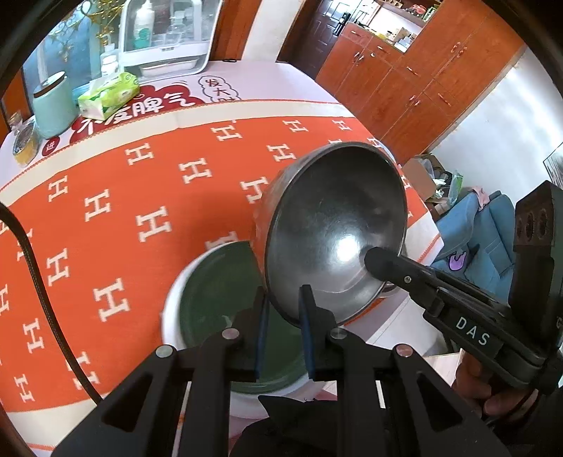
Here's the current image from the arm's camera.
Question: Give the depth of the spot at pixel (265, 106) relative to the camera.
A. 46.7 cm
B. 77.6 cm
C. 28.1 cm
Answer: A

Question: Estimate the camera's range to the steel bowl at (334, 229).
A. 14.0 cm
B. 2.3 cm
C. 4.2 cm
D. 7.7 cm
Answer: A

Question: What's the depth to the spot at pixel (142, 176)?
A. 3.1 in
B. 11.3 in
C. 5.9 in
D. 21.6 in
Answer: B

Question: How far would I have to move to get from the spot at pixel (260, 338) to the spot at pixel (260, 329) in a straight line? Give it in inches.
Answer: 0.2 in

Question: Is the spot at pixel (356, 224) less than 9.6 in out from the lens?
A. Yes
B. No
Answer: A

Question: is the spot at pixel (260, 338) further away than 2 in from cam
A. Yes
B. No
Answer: A

